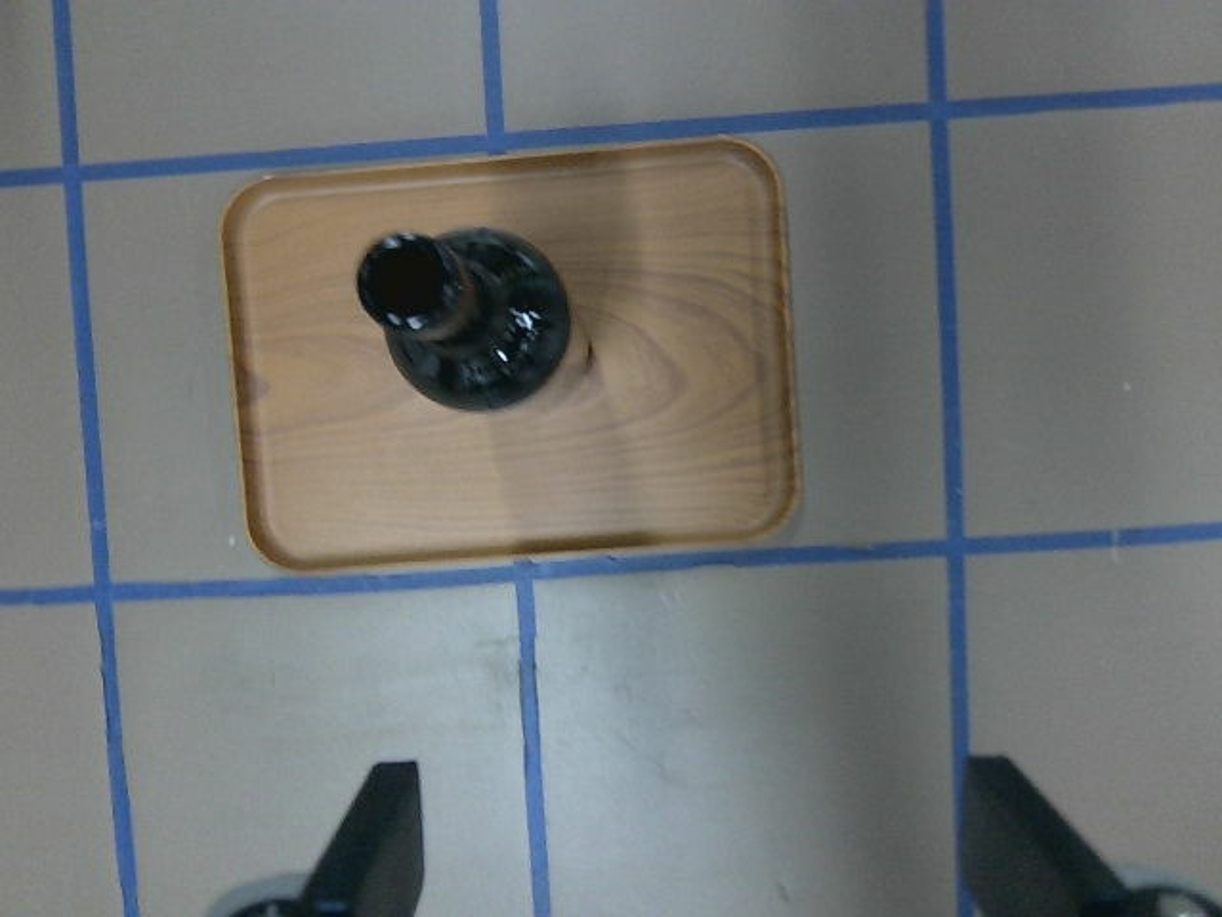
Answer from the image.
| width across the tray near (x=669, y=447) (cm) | 22.0 |
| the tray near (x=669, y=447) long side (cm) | 31.2 |
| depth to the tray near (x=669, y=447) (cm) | 49.3 |
